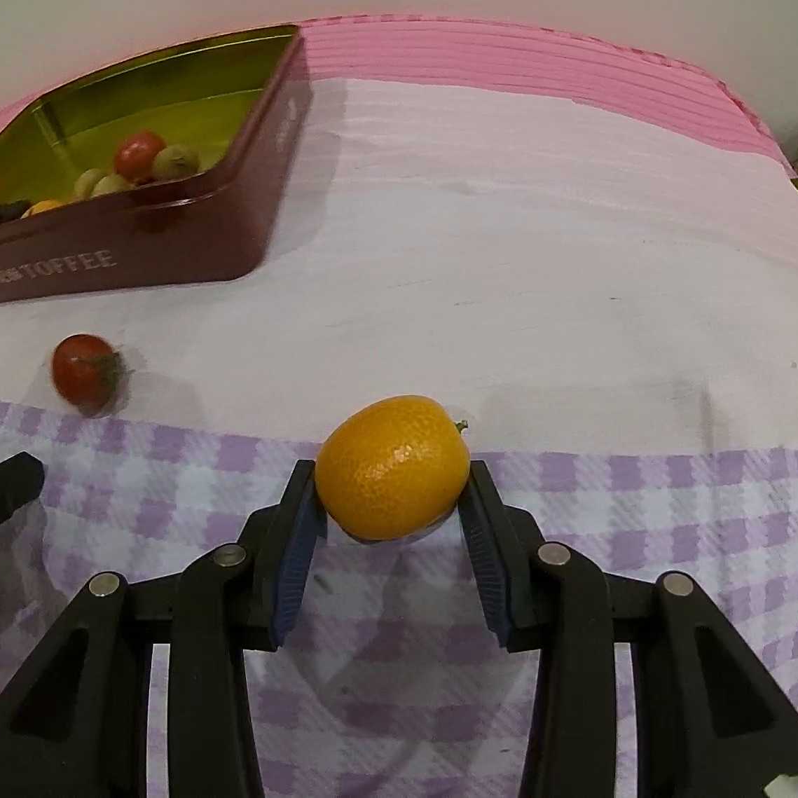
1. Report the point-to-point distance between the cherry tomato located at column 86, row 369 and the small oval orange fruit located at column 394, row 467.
It comes to 0.110 meters.
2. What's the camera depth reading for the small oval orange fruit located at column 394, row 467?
About 0.098 meters.
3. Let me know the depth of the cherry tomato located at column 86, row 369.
Roughly 0.122 meters from the viewpoint.
